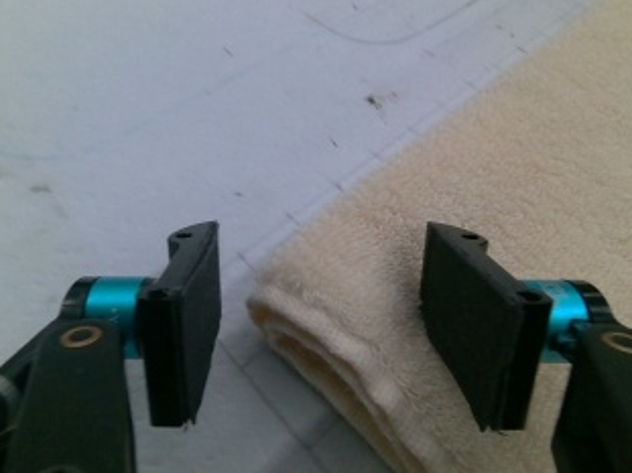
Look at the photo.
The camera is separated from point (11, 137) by 12.7 cm.
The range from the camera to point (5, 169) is 12.1 cm.
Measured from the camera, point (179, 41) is 16.2 cm away.
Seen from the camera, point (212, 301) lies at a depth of 8.7 cm.
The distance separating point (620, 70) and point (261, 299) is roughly 20.0 cm.
